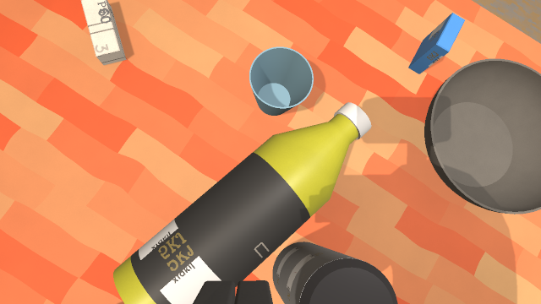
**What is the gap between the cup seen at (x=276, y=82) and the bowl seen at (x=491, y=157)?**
Approx. 10 centimeters.

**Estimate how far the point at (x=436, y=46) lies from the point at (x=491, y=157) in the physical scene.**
Approx. 12 centimeters.

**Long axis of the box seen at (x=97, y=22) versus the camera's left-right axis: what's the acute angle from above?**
Approx. 72°.

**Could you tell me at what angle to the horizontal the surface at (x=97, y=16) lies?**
Approx. 0°.

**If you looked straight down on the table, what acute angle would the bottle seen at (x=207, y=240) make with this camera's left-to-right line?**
Approx. 42°.

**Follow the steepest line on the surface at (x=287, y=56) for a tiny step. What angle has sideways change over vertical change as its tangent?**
Approx. 9°.

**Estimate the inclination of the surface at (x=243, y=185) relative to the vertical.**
Approx. 58°.

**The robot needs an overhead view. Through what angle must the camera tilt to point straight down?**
Approx. 11°.

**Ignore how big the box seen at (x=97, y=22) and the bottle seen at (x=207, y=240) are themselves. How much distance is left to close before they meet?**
Approx. 14 centimeters.

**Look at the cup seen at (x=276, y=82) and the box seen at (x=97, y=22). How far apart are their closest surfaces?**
Approx. 12 centimeters.

